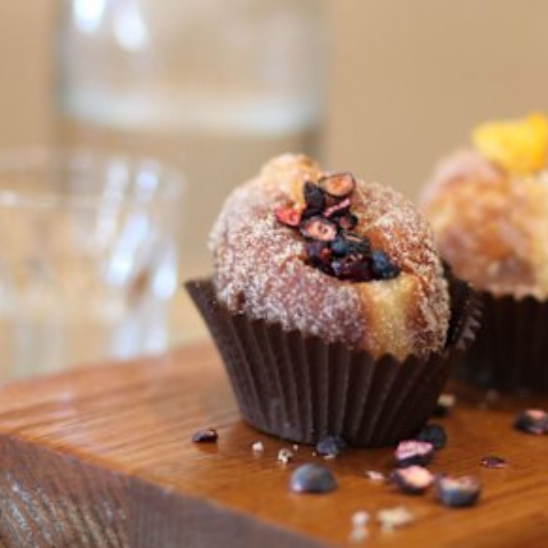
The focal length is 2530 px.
(1) Where along the depth axis is the dark brown paper cupcake liner @ <332, 377>, counting from the camera?
Options: 128.6 cm | 62.9 cm
Solution: 62.9 cm
(2) Which is nearer to us in this shot, the blueberry topping @ <336, 232> or the drinking glass @ <59, 260>?
Options: the blueberry topping | the drinking glass
Solution: the blueberry topping
(3) Along the viewing direction, how far away is the doughnut @ <322, 275>?
Options: 62.7 cm | 116.4 cm
Solution: 62.7 cm
(4) Say which is nearer to the lens: the point at <345, 247> or the point at <215, 113>.
Options: the point at <345, 247> | the point at <215, 113>
Solution: the point at <345, 247>
